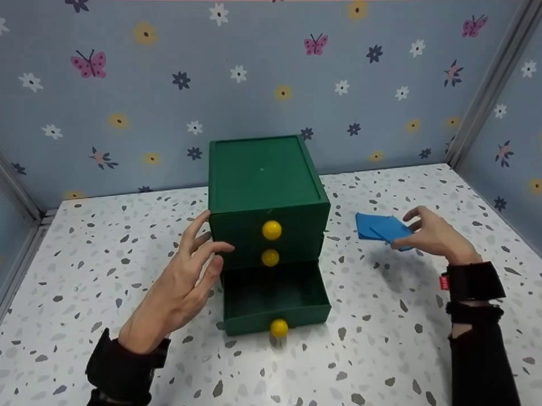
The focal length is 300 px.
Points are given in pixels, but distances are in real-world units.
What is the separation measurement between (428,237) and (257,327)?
330mm

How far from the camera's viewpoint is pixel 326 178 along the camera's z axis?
2.801 feet

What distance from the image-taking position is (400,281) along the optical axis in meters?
0.611

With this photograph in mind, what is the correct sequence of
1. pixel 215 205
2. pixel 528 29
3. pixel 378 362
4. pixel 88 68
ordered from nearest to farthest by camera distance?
pixel 215 205 → pixel 378 362 → pixel 88 68 → pixel 528 29

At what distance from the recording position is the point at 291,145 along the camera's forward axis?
56.8 centimetres

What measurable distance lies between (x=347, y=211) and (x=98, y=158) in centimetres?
62.8

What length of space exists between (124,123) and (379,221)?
61.2 cm

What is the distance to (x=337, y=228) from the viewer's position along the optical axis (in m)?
0.714

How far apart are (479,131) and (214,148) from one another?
756 mm

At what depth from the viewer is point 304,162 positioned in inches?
20.74

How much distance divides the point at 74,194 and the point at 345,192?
0.720m

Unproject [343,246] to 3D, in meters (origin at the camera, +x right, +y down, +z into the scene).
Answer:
(0.164, 0.099, 0.674)

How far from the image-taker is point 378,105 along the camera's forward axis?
0.774 metres

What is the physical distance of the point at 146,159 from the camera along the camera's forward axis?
74.7 centimetres

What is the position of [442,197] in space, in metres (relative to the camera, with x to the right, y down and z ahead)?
(0.458, -0.015, 0.798)

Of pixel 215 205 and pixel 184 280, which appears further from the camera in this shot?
pixel 215 205

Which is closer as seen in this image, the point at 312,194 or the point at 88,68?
the point at 312,194

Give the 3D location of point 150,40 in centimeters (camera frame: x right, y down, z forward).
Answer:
(-23.6, -32.0, 58.5)

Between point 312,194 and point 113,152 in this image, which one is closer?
point 312,194

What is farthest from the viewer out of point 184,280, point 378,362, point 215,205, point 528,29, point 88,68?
point 528,29

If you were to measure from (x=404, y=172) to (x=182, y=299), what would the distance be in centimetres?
74.6

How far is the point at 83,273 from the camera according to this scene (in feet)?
2.037

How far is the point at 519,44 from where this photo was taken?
0.696 meters
